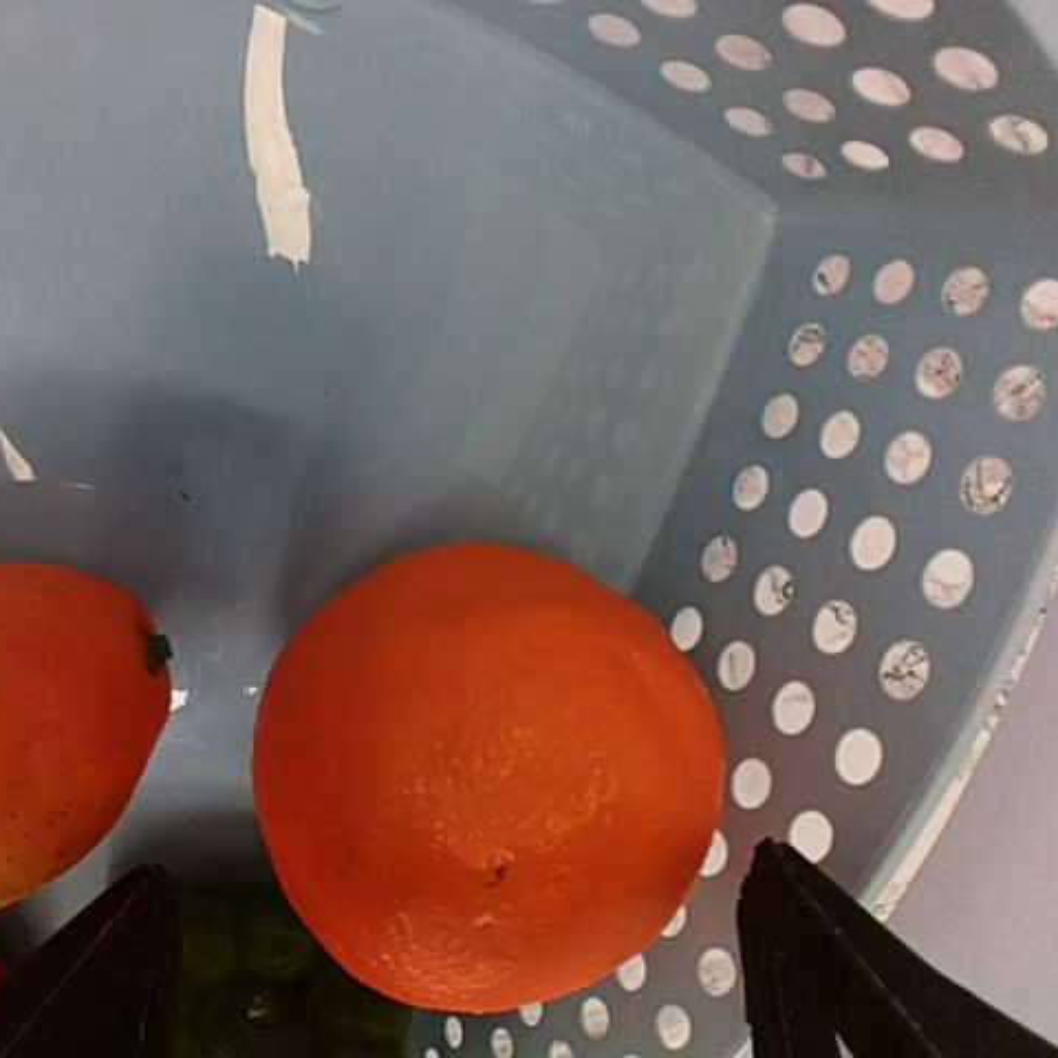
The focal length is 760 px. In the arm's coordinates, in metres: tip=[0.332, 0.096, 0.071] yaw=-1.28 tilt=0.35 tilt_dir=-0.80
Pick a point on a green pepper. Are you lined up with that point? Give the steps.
Green pepper: at (267, 992)
Going straight down, the gripper lands at: (455, 907)
Error right in the image ≈ -0.029 m
Error up in the image ≈ -0.048 m
Image right, in the arm's axes = (cos(yaw), sin(yaw)) = (cos(-1.28), sin(-1.28)) = (0.287, -0.958)
Image up, in the arm's axes = (-sin(yaw), cos(yaw)) = (0.958, 0.287)
Move = error right × image right + error up × image up = -0.029 × (0.287, -0.958) + (-0.048) × (0.958, 0.287) = (-0.054, 0.014) m
New position = tip + move = (0.332, 0.096) + (-0.054, 0.014) = (0.278, 0.110) m
Distance to move = √((-0.054)² + 0.014²) = 0.056 m
Lined up (within 0.02 m)? 0.056 ≥ 0.02, so no
